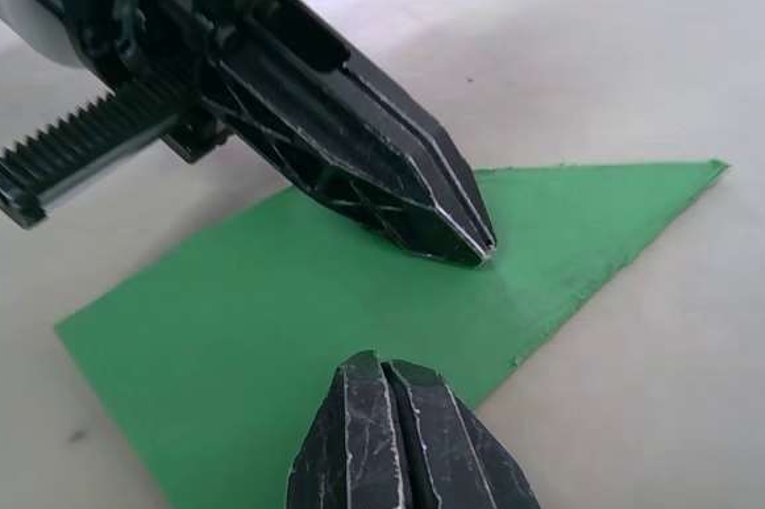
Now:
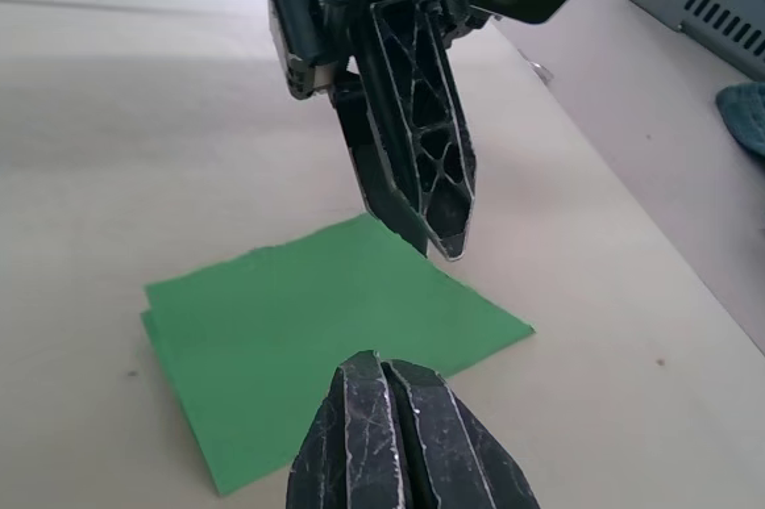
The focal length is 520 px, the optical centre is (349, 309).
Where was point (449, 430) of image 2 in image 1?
on the gripper
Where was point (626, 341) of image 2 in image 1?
out of view
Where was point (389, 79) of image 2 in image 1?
moved
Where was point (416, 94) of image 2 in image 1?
moved
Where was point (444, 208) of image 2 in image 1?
moved
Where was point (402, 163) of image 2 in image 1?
moved
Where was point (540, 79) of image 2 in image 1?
out of view
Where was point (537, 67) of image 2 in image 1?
out of view
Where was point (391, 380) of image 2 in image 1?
on the gripper
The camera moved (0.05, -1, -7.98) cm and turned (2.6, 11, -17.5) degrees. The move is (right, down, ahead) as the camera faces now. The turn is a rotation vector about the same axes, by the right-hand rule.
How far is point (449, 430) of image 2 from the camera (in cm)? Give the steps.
In image 1: it moves with the camera, so can't triangulate
Estimated depth ~ 6.9 cm
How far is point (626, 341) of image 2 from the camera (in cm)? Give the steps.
In image 1: out of view, so can't triangulate
Estimated depth ~ 22.6 cm
